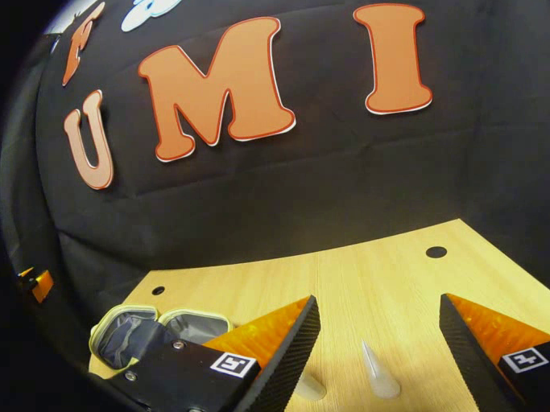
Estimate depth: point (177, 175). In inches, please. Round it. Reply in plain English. In this image, the depth of point (177, 175) is roughly 25 inches.
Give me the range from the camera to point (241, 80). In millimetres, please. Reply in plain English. The estimated depth of point (241, 80) from the camera is 504 millimetres.
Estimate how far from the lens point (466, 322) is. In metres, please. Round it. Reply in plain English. Looking through the camera, point (466, 322) is about 0.09 metres away.
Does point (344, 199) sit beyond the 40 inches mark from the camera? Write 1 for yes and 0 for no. 0
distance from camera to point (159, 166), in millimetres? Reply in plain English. In this image, the depth of point (159, 166) is roughly 632 millimetres.
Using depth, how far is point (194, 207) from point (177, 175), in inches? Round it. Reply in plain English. The estimated distance from point (177, 175) to point (194, 207) is 4 inches.
